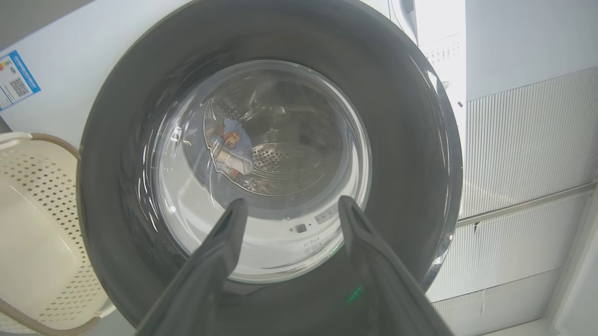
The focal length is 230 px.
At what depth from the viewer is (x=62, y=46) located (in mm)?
316

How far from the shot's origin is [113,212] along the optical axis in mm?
276

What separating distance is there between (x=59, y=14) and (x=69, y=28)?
2.2 cm

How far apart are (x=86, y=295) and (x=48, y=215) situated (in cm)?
17.5

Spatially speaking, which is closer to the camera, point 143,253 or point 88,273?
point 143,253

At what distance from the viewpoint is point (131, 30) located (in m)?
0.31

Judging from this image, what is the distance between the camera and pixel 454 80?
1.205ft

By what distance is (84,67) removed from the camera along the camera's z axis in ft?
1.08

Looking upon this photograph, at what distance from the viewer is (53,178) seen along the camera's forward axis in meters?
0.38

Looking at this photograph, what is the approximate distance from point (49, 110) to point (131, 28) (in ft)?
0.68

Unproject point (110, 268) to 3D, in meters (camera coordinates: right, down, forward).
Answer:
(-0.221, 0.124, 0.258)

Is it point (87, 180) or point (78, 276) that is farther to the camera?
point (78, 276)

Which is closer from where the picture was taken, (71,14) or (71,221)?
(71,14)

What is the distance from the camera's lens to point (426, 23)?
1.081ft

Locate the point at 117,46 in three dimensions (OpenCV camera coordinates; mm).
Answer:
(-266, -170, 321)

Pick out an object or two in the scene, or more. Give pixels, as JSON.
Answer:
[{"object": "clothes", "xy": [231, 144]}, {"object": "ribbed white panel", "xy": [523, 153]}, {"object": "door", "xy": [410, 139]}]

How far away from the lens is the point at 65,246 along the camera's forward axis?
41.8 cm

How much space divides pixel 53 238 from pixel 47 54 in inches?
13.01
